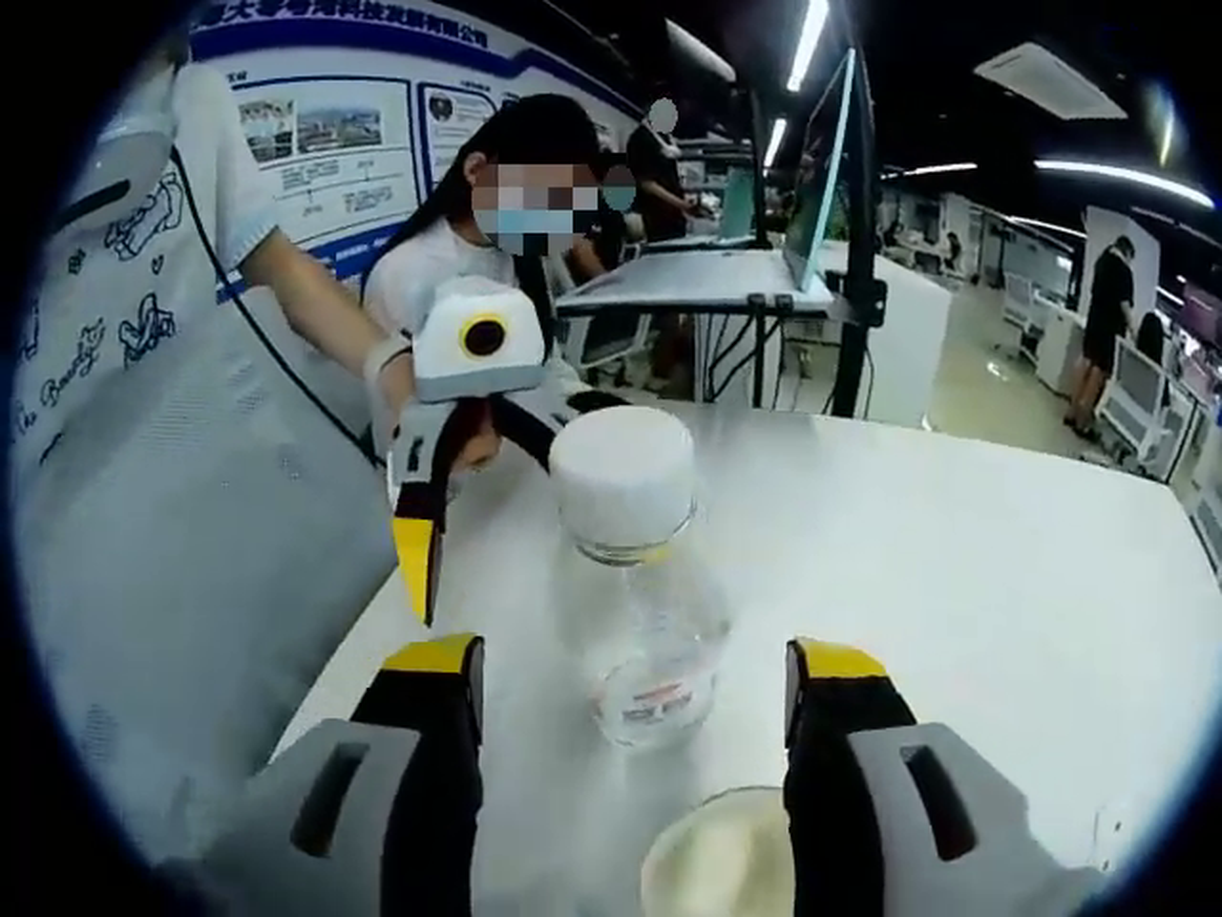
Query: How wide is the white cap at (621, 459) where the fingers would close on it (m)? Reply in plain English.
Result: Around 0.03 m across.
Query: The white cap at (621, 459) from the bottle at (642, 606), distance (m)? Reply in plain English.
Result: Close to 0.04 m.
